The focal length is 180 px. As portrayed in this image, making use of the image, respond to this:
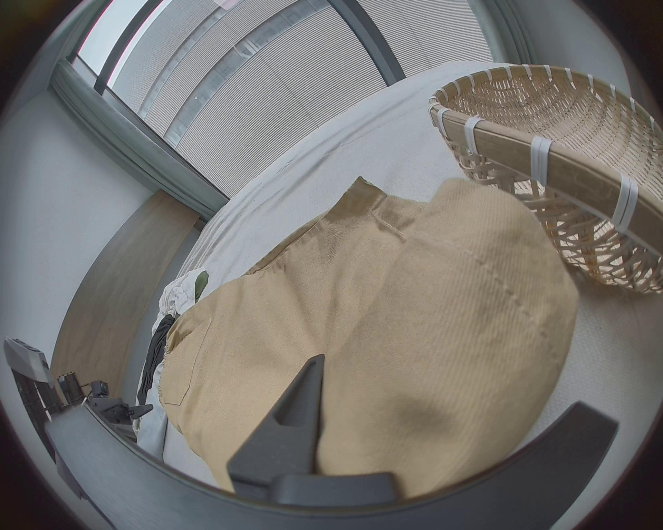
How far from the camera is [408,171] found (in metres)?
0.185

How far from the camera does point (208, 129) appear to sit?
820 mm

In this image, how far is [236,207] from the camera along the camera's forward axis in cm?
70.4

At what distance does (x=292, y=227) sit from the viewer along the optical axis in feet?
0.882

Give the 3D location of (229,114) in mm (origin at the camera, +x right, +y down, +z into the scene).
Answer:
(-619, -917, 788)

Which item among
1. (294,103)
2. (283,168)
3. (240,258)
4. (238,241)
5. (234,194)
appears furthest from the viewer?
(234,194)

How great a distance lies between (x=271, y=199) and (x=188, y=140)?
44.61 inches

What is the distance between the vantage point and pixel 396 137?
0.250m

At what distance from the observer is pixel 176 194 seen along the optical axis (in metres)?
0.972

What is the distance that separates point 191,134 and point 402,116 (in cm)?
131.5

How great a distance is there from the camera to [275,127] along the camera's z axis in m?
0.892

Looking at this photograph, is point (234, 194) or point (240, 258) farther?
point (234, 194)

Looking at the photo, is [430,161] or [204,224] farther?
[204,224]

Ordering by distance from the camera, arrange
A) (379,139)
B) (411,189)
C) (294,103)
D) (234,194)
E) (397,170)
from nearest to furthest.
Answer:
(411,189)
(397,170)
(379,139)
(294,103)
(234,194)

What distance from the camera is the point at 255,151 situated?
0.986 m

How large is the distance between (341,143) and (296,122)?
0.801 m

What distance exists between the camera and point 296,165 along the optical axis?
1.596ft

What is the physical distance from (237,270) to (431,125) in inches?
16.73

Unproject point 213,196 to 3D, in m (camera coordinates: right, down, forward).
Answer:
(-0.835, -0.493, 1.088)

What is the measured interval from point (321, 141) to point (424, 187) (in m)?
0.475

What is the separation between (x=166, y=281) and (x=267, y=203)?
0.951 m

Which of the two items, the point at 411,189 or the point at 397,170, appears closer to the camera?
the point at 411,189

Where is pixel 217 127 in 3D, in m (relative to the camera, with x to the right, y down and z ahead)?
(-0.716, -0.869, 0.830)
